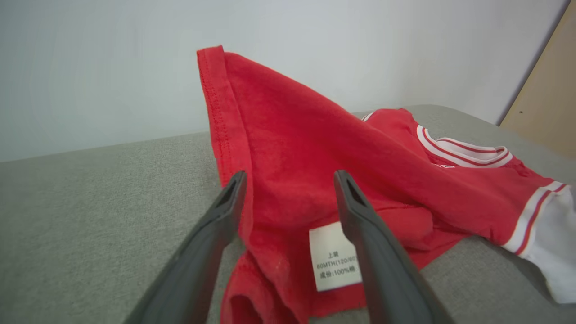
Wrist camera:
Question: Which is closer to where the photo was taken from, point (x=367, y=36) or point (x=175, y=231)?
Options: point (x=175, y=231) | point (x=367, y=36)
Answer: point (x=175, y=231)

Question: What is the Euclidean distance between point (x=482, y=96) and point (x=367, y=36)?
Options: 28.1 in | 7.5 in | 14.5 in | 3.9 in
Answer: 28.1 in

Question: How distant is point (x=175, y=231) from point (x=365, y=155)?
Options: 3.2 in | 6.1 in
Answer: 6.1 in

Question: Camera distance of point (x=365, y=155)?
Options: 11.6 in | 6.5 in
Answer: 6.5 in

